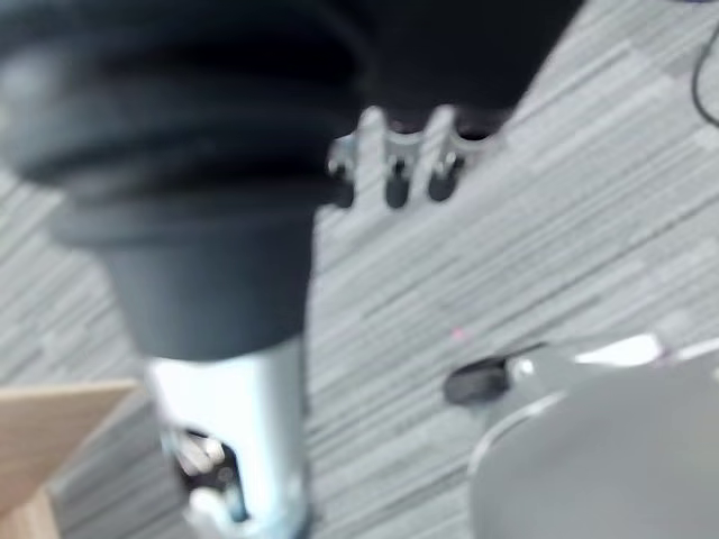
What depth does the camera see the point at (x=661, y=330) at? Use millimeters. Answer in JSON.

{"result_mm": 503}

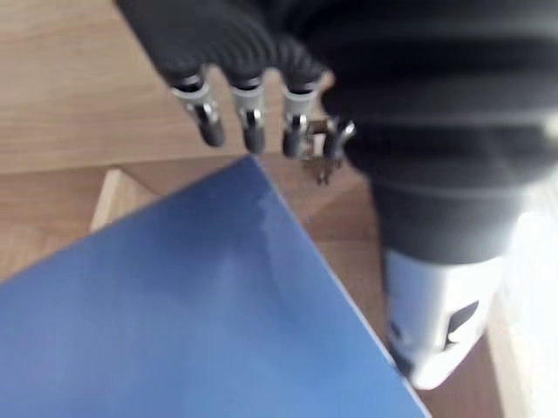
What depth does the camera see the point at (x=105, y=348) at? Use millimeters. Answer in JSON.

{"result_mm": 104}

